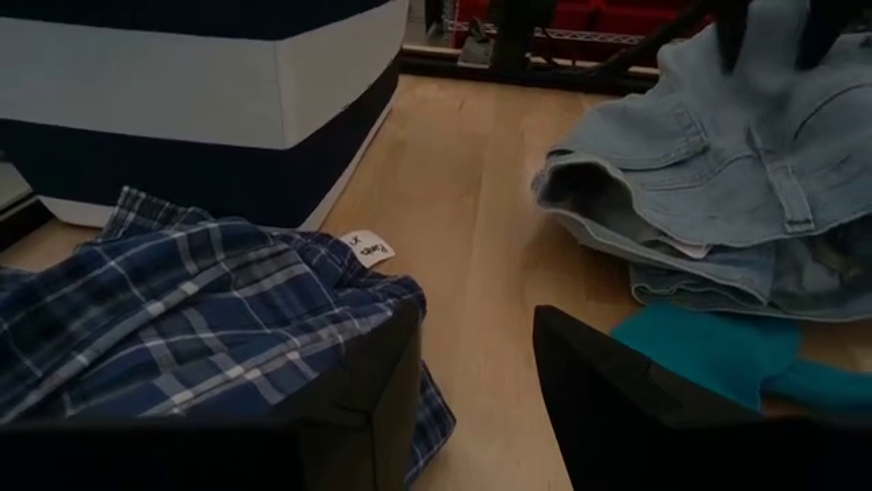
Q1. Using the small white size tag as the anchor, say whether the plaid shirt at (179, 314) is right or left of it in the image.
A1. left

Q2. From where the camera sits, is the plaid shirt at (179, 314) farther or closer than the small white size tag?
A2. closer

